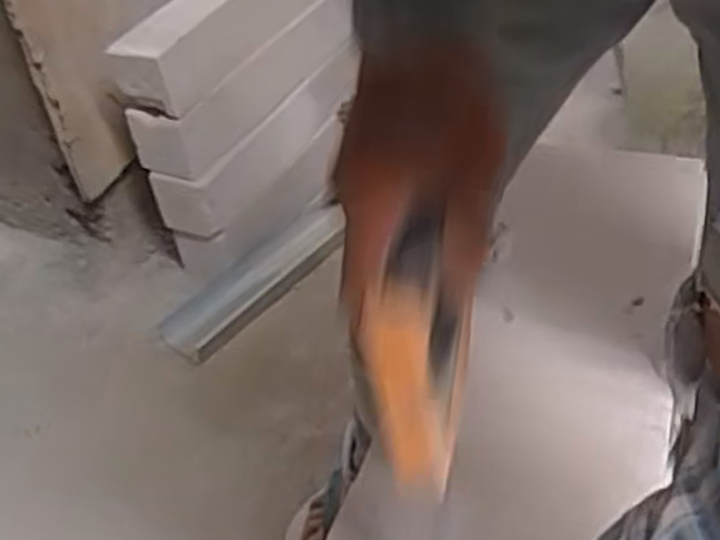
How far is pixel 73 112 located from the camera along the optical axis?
1307 millimetres

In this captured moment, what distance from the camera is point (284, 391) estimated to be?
1.28 metres

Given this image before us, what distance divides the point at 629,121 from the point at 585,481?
98.1 cm

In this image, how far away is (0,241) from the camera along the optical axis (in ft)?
5.31

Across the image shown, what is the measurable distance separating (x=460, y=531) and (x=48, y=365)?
35.59 inches

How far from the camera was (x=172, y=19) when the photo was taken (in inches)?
50.39

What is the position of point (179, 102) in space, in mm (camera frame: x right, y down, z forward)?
(-252, -237, 1244)

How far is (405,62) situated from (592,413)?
363 millimetres

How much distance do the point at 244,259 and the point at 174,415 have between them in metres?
0.28

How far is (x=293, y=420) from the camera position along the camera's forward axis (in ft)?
3.97

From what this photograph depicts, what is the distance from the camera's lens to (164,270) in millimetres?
1447

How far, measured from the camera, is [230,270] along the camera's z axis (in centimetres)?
141.1

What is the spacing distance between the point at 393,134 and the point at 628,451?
1.191 ft

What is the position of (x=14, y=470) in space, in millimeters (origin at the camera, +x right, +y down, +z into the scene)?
(-445, 254, 1199)

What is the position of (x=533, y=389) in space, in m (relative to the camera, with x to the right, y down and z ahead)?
(0.123, 0.082, 0.640)

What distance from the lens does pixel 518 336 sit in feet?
2.14

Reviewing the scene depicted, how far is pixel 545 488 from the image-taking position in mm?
611
